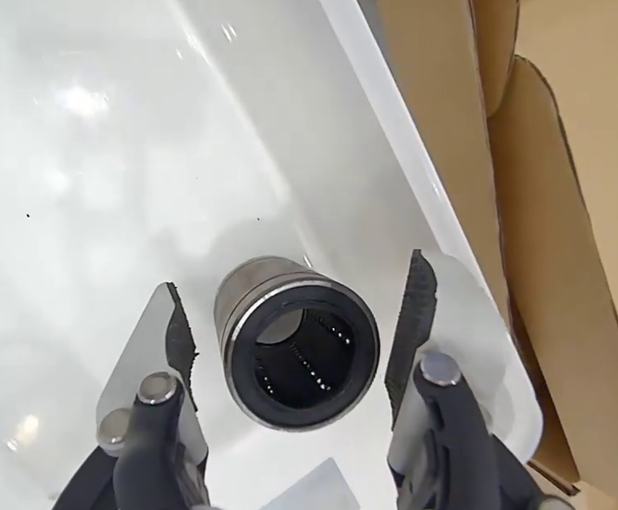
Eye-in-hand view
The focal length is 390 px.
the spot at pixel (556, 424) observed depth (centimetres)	17.1
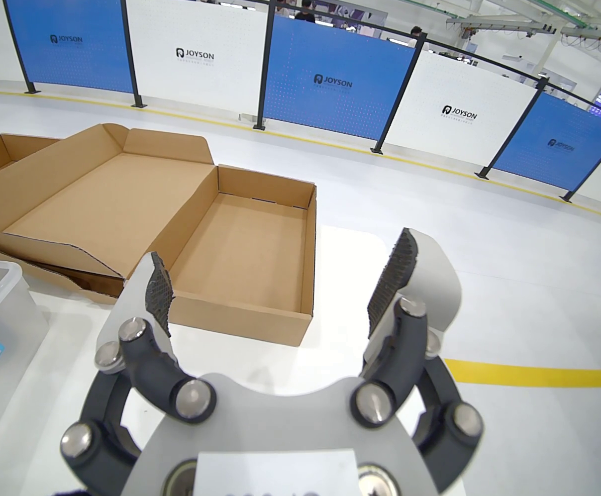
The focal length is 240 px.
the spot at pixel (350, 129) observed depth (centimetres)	254.6
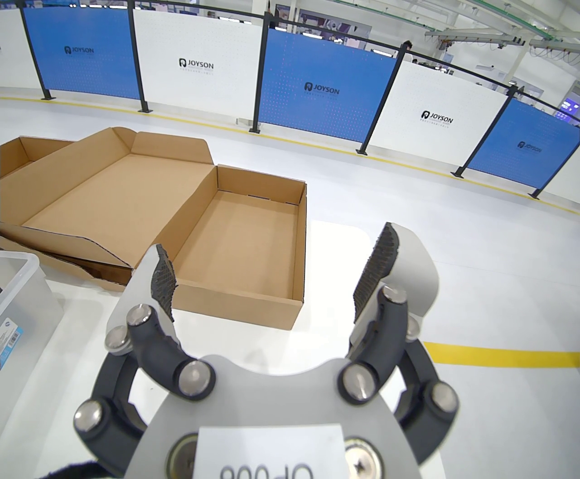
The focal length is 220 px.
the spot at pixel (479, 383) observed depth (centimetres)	86.9
